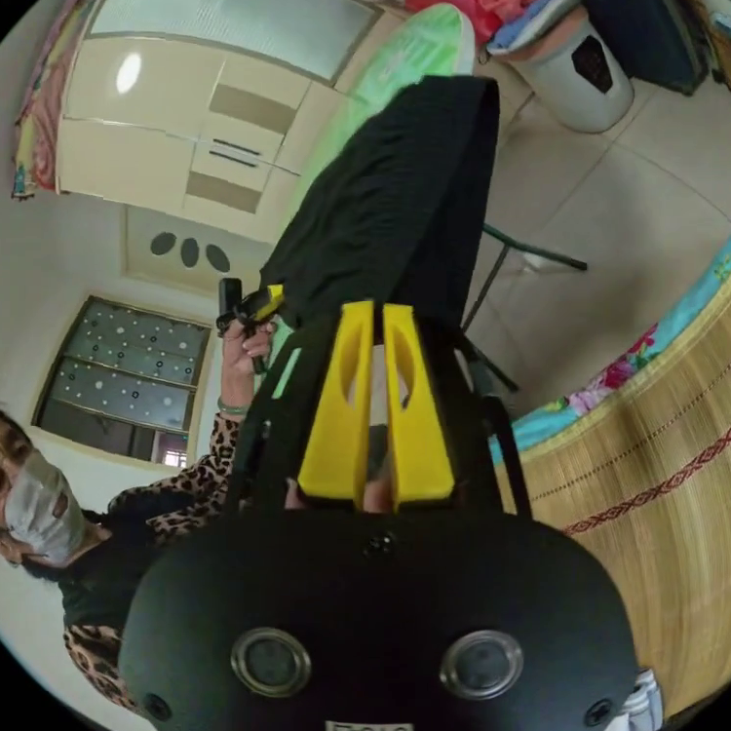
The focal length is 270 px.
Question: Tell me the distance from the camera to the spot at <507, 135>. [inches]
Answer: Roughly 42.0 in.

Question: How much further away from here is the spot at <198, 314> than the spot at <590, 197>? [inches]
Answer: Roughly 70.7 in.

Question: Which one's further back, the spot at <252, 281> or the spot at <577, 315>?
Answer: The spot at <252, 281>.

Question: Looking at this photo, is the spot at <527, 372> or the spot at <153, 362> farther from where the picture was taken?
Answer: The spot at <153, 362>.

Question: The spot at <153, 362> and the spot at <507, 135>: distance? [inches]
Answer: Roughly 129.8 in.

